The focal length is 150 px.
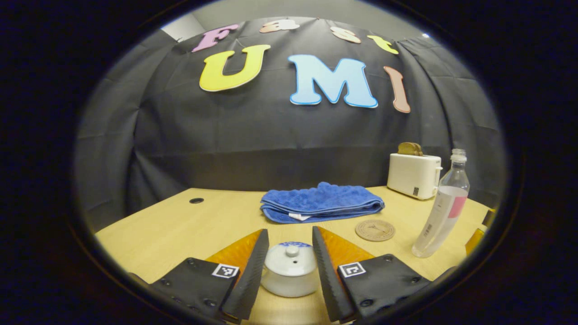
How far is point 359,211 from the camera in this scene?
0.338 meters

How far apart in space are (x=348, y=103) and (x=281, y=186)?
0.483m

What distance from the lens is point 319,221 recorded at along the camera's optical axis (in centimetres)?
33.2

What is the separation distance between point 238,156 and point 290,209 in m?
0.324

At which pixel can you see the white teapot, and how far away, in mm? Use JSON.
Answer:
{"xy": [289, 276], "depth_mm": 96}

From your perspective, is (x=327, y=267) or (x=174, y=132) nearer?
(x=327, y=267)

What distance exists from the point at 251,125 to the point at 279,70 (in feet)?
1.026

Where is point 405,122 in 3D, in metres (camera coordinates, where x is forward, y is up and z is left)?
(0.529, 0.258, -0.592)

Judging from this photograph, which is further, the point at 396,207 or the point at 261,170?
the point at 261,170

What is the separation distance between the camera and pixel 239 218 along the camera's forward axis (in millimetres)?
352

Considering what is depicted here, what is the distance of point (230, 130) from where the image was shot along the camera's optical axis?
1.721ft

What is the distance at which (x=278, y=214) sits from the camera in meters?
0.353

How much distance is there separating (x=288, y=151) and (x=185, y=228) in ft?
1.480

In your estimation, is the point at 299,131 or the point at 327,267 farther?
the point at 299,131

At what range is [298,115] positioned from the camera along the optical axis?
527 mm

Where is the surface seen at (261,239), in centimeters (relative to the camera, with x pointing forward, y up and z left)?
(11.6, -7.7, 2.6)

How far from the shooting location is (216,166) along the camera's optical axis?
21.77 inches

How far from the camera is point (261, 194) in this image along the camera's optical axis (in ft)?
1.838
